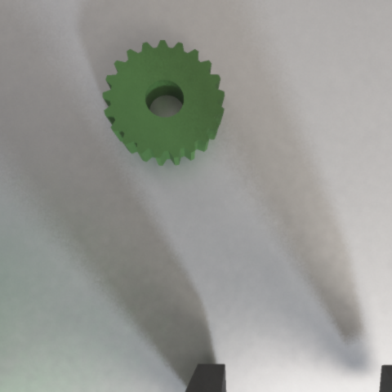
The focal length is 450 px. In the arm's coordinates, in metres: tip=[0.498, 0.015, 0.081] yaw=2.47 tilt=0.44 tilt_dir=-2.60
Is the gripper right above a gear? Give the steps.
Gear: at (155, 82)
Spot straight below the gripper: (295, 375)
Error right in the image ≈ -0.035 m
Error up in the image ≈ 0.072 m
Image right, in the arm's axes = (cos(yaw), sin(yaw)) = (cos(2.47), sin(2.47)) = (-0.783, 0.622)
Image up, in the arm's axes = (-sin(yaw), cos(yaw)) = (-0.622, -0.783)
Move = error right * image right + error up * image up = -0.035 * (-0.783, 0.622) + 0.072 * (-0.622, -0.783) = (-0.017, -0.078) m
New position = tip + move = (0.498, 0.015) + (-0.017, -0.078) = (0.481, -0.063) m
Length of the move = sqrt((-0.017)^2 + (-0.078)^2) = 0.080 m
Lined up (within 0.02 m)? 0.080 >= 0.02, so no
